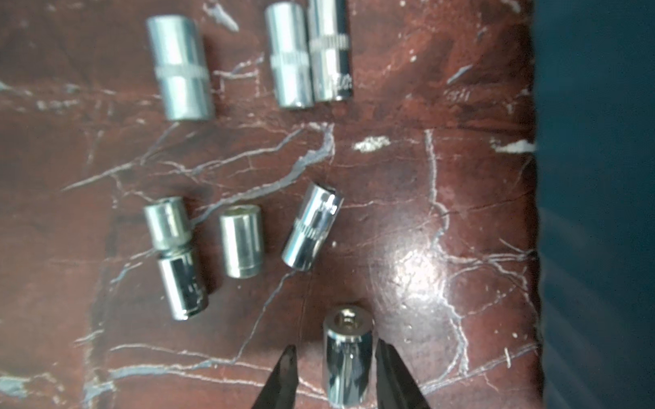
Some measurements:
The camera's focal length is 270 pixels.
the lone socket at (348, 364) camera distance (metres): 0.09
the lone socket at (348, 364)–the marble table at (413, 213) distance (metres): 0.05
the spot at (196, 129) depth (from camera) (metres): 0.09
farther from camera (the marble table at (413, 213) vs the spot at (562, 105)): marble table at (413, 213)
distance from camera to the spot at (316, 137) (metres): 0.09
lens-to-spot at (221, 21) distance (metres): 0.08
